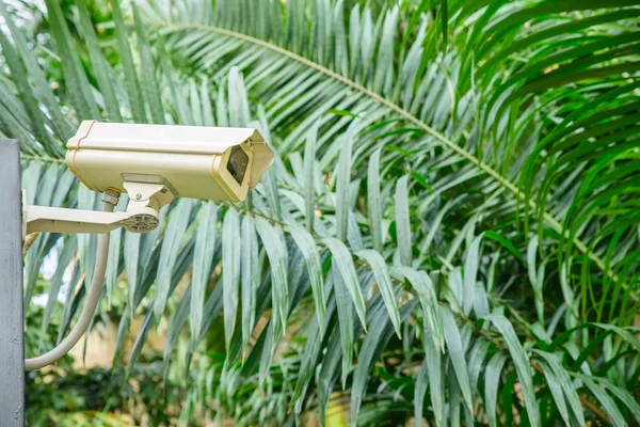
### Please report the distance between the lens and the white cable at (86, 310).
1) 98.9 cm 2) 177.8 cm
2

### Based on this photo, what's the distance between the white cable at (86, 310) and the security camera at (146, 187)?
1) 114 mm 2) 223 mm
2

